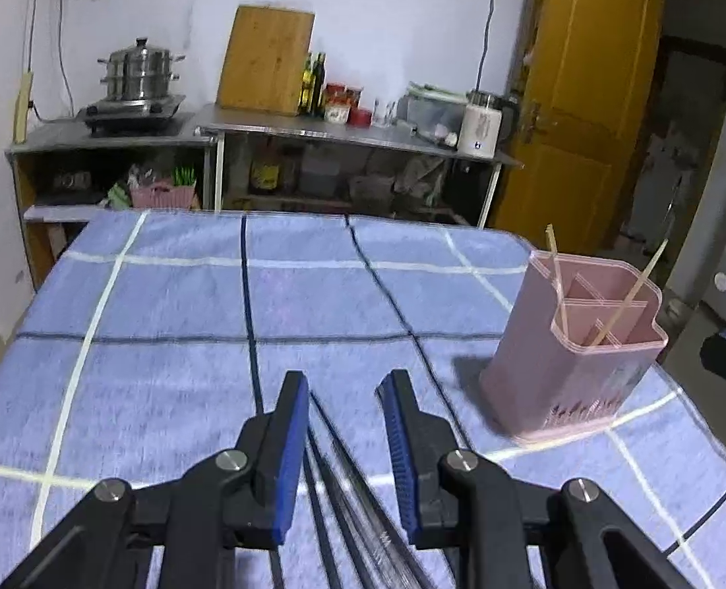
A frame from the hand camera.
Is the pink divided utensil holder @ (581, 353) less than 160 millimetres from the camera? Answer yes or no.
No
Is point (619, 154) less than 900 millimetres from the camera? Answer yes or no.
No
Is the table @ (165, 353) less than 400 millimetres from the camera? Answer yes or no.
Yes
